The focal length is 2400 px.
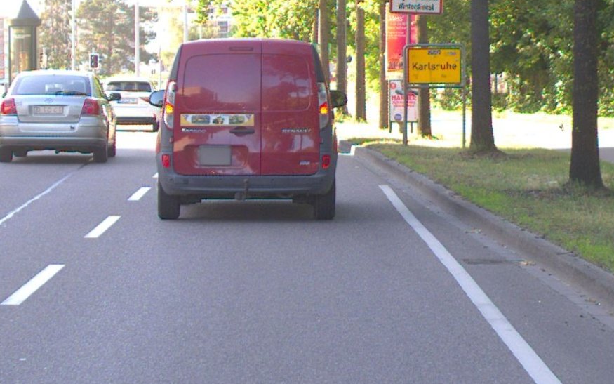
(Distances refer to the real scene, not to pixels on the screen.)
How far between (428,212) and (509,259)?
5892 millimetres

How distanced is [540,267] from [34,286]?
3994 mm

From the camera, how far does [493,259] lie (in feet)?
61.5

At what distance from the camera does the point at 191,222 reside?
74.5 feet

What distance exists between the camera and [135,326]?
45.5 ft

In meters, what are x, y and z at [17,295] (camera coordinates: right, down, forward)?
(-1.87, 0.66, 15.57)

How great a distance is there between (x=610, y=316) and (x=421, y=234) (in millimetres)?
6808

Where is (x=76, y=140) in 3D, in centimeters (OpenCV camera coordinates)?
(-353, -78, 3695)

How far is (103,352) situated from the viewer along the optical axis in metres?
12.7

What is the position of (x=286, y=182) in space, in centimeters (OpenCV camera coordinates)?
(-19, -9, 2252)

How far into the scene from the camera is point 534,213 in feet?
71.0

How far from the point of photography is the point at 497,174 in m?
28.7

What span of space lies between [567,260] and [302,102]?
17.9ft

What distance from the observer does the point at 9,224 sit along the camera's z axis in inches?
878

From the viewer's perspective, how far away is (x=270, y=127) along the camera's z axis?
2253 cm

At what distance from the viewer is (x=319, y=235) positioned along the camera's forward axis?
2082cm
